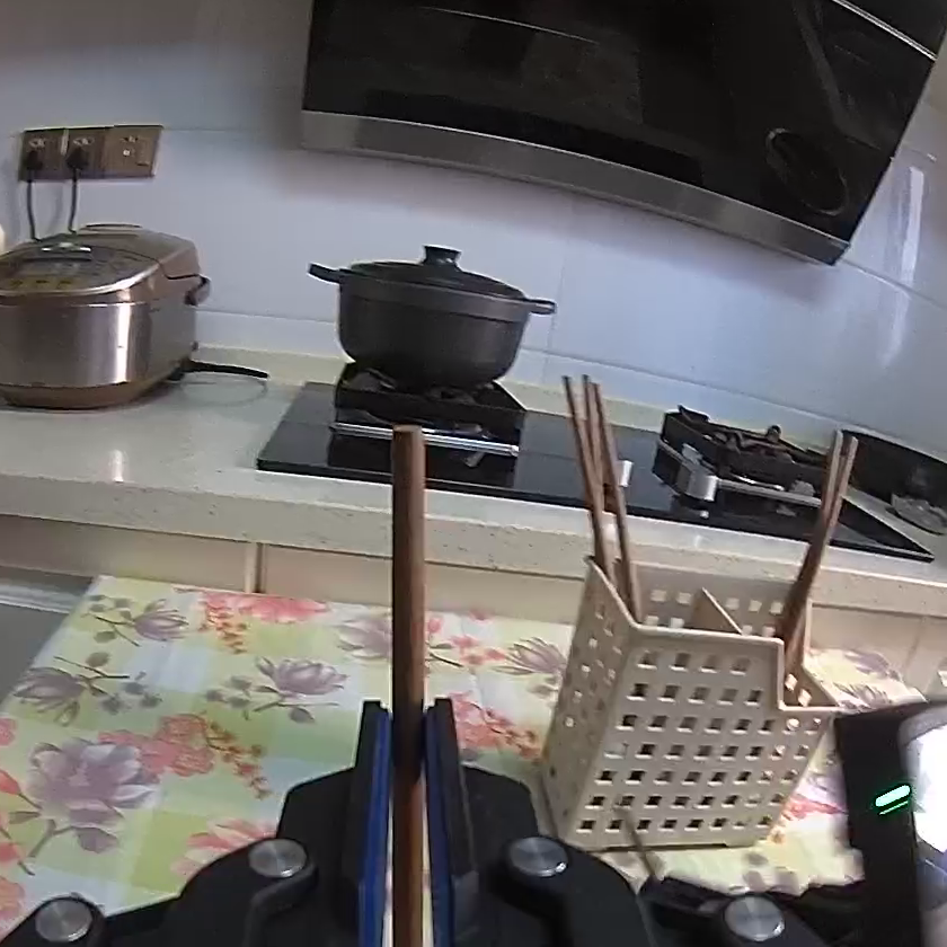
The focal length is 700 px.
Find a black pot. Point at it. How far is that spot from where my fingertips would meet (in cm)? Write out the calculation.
Where the fingertips would meet: at (408, 734), depth ≈ 13.1 cm
Black pot: at (433, 327), depth ≈ 72.3 cm
Forward = object depth − fingertip depth = 72.3 − 13.1 = 59.2 cm
Right of the fingertips ≈ 2.6 cm
Down from the fingertips ≈ -27.7 cm
Straight-line distance = √(forward² + right² + down²) = √(59.2² + 2.6² + (-27.7)²) = 65.4 cm
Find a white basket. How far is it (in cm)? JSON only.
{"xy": [683, 738], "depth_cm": 32.7}
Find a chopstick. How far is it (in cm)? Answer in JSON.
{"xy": [408, 443], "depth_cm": 11.6}
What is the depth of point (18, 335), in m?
0.68
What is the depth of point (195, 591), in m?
0.59
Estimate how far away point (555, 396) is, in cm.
111.0
